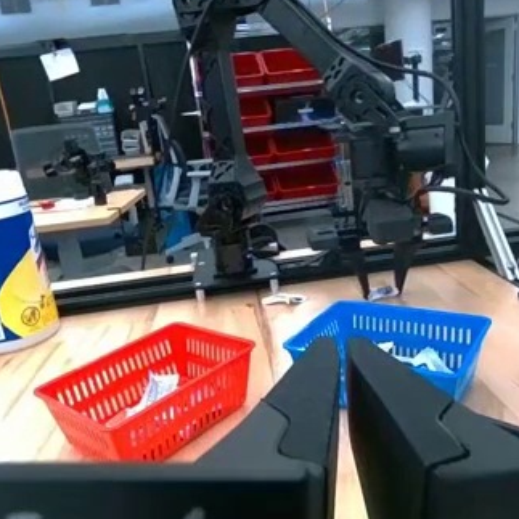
Camera distance of the red basket located at (x=87, y=396)?
A: 44 cm
B: 91 cm
A: 44 cm
Guess the length of the red basket located at (x=87, y=396).
A: 8 cm
B: 16 cm
C: 29 cm
B: 16 cm
How far away from the viewer does the blue basket located at (x=418, y=330) sit?
A: 49 cm
B: 23 cm
A: 49 cm
